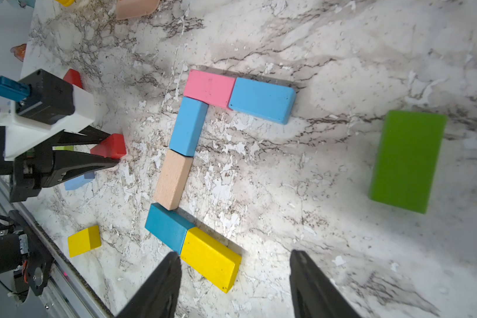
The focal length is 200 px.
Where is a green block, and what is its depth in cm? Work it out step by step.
Position in the image: (407, 159)
Opposite edges: (396, 206), (417, 112)
Size in the image = sqrt((417 - 396)**2 + (206 - 112)**2) = 96 px
Real size ~ 6.0 cm
Depth = focal length * real size / size in the image = 200 * 6.0 / 96 = 12.5 cm
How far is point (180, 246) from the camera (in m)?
0.21
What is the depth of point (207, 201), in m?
0.21
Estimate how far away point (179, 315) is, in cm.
22.2
